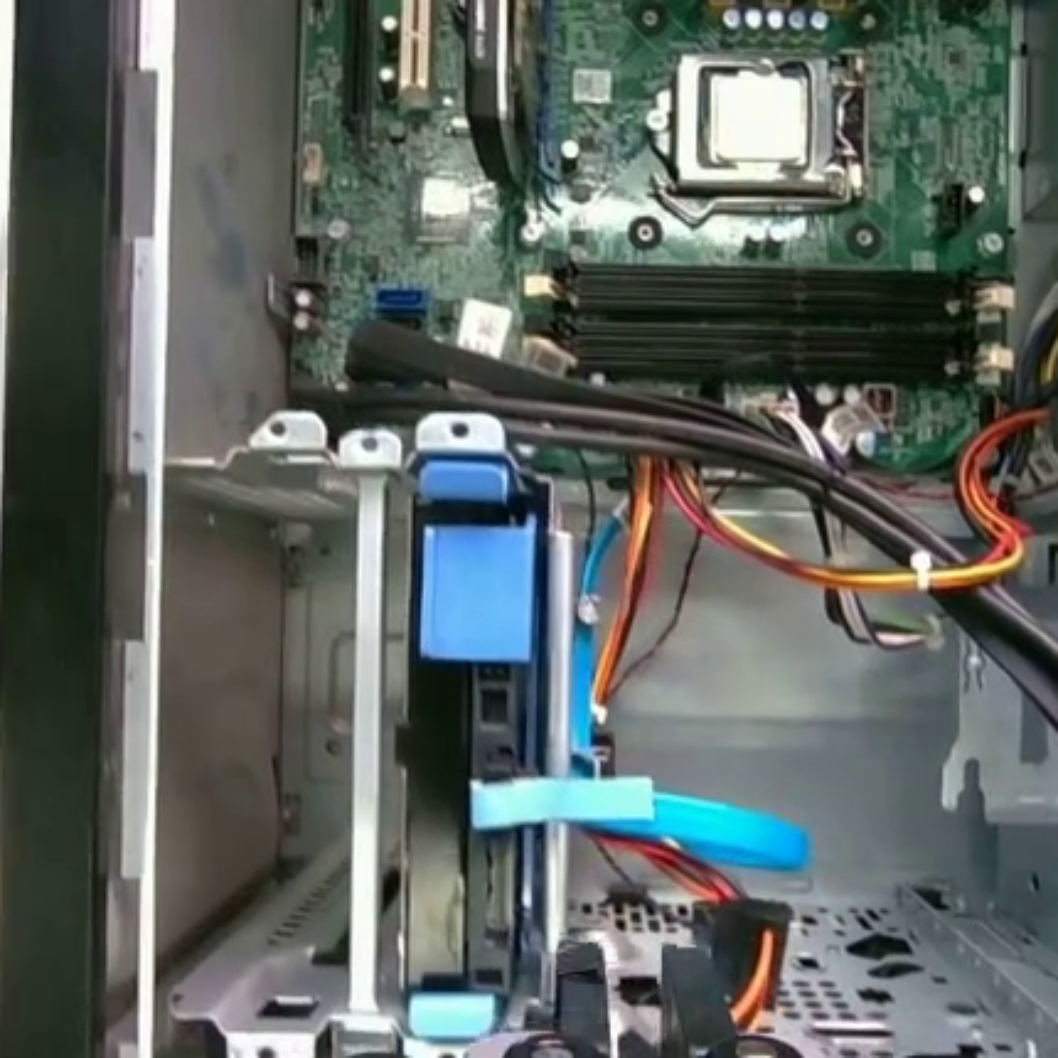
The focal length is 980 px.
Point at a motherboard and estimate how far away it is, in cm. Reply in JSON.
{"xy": [729, 198], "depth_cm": 33.1}
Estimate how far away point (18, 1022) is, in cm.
17.5
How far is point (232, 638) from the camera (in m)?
0.293
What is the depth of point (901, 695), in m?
0.349
